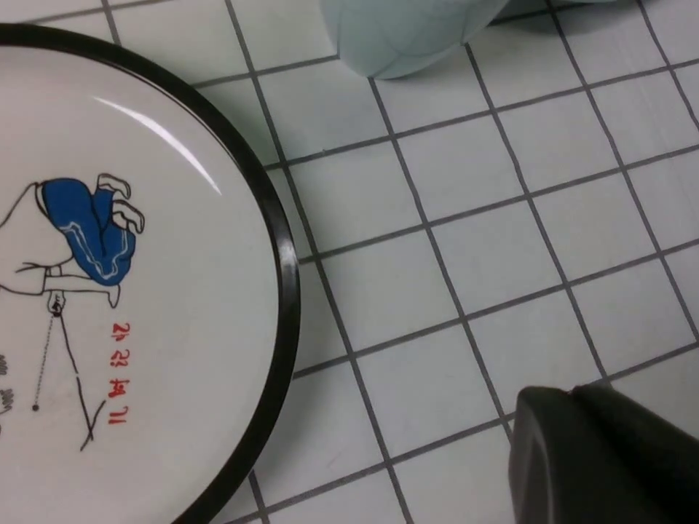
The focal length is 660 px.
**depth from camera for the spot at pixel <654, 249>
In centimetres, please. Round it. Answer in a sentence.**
The spot at pixel <654, 249> is at a depth of 29 cm.

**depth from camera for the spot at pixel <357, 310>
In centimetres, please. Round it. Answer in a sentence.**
The spot at pixel <357, 310> is at a depth of 25 cm.

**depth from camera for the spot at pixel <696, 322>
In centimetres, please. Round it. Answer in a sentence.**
The spot at pixel <696, 322> is at a depth of 29 cm.

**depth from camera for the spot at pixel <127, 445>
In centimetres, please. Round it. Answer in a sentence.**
The spot at pixel <127, 445> is at a depth of 21 cm.

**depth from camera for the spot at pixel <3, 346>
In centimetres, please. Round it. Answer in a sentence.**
The spot at pixel <3, 346> is at a depth of 21 cm.

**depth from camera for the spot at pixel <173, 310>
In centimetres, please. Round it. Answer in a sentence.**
The spot at pixel <173, 310> is at a depth of 23 cm.

